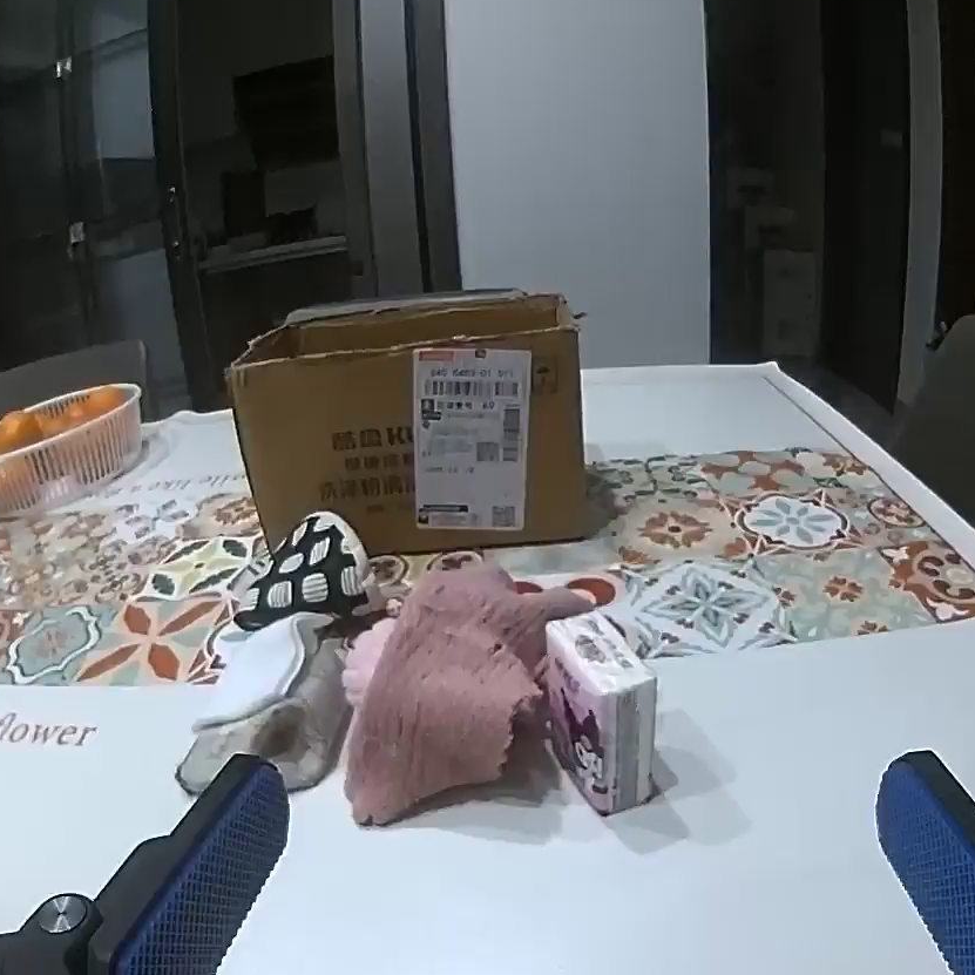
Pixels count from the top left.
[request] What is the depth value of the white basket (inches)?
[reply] 24.7 in
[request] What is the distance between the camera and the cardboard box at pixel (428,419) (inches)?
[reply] 17.6 in
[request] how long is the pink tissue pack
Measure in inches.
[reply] 3.3 in
